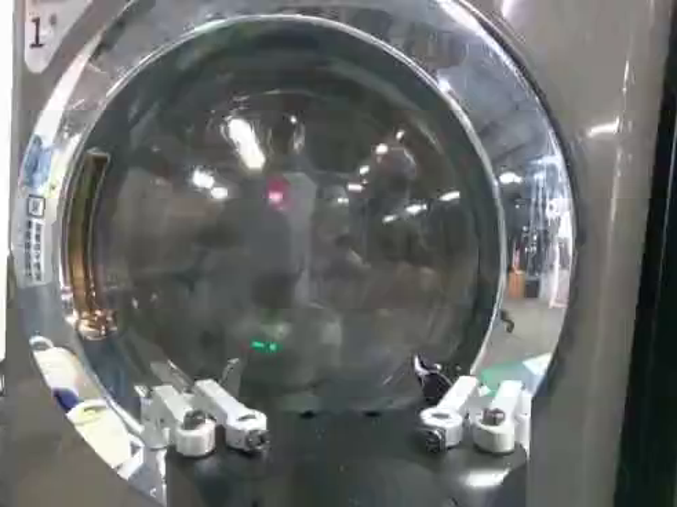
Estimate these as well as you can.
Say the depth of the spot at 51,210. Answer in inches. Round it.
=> About 18in.
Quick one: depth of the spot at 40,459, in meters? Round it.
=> It's 0.49m away.
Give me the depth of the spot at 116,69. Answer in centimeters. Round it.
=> It's 45cm away.
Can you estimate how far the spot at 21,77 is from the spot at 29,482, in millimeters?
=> About 461mm.
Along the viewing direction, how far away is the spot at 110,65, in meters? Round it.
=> The spot at 110,65 sits about 0.45m away.
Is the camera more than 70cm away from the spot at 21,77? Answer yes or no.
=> No.
